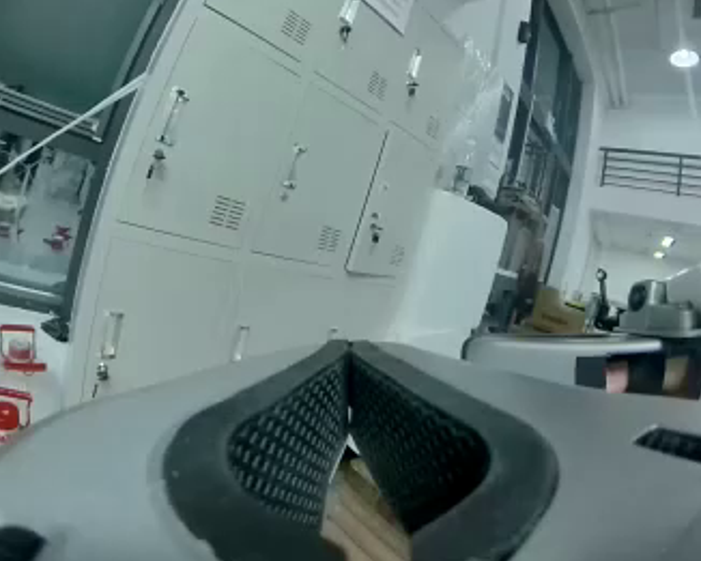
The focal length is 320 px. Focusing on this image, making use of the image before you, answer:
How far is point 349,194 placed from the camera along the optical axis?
0.846m

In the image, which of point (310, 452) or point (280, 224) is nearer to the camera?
point (310, 452)

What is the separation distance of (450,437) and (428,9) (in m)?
1.183

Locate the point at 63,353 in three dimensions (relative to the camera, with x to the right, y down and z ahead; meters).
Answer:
(-0.992, 0.326, 0.959)

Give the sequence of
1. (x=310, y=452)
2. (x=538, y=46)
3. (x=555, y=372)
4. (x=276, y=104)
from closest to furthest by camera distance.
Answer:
(x=310, y=452) < (x=555, y=372) < (x=276, y=104) < (x=538, y=46)

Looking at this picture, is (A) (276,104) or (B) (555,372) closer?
(B) (555,372)

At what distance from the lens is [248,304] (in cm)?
76.4

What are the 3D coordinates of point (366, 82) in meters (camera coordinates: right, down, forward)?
(0.046, -0.523, 0.752)

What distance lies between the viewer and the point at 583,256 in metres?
5.178

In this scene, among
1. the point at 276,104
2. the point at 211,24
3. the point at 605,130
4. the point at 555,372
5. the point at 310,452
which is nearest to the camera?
the point at 310,452

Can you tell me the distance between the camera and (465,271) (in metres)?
1.239

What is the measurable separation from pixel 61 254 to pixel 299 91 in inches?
47.10

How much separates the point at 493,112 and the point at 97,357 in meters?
1.613

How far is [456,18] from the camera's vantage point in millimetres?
1530

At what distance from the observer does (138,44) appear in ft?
2.847

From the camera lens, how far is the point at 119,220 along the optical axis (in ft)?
1.700

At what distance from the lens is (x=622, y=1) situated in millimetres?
2539

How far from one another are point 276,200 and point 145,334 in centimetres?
40.6

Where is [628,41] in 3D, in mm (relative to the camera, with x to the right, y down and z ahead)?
(4448, -3300, 3163)

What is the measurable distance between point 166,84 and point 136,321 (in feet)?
1.552

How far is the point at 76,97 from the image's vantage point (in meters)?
0.855

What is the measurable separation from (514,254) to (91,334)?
2.487 meters
